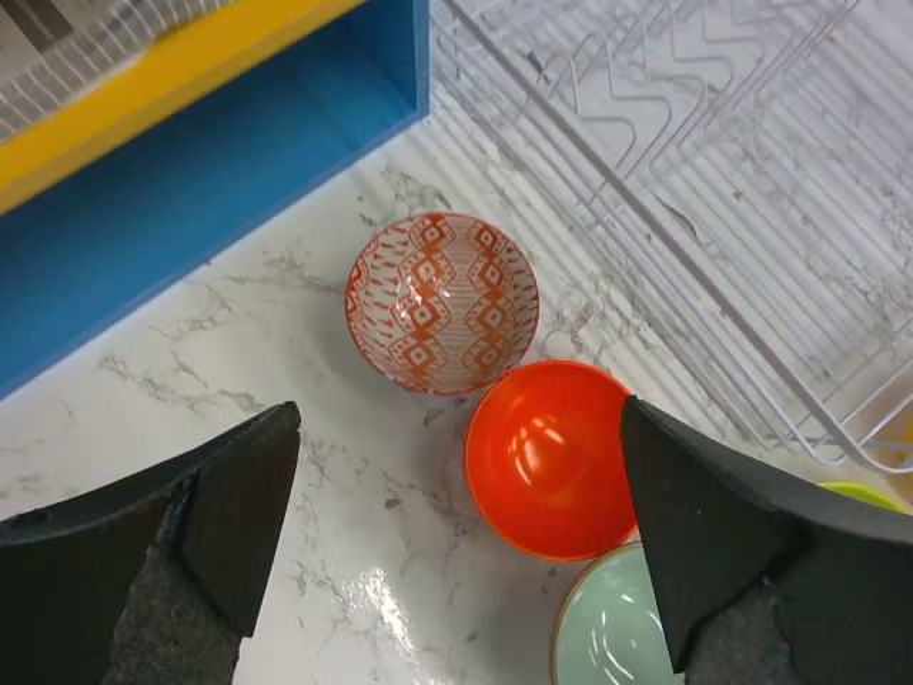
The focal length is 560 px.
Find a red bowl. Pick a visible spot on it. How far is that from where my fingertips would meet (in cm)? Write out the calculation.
Where the fingertips would meet: pixel (458, 414), depth ≈ 14.9 cm
Red bowl: pixel (557, 485), depth ≈ 33.9 cm
Ahead = object depth - fingertip depth = 33.9 - 14.9 = 19.0 cm
Right of the fingertips ≈ 5.8 cm
Down from the fingertips ≈ 6.7 cm
Straight-line distance = √(ahead² + right² + down²) = √(19.0² + 5.8² + 6.7²) = 21.0 cm
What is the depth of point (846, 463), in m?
0.384
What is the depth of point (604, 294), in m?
0.407
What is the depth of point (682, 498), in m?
0.106
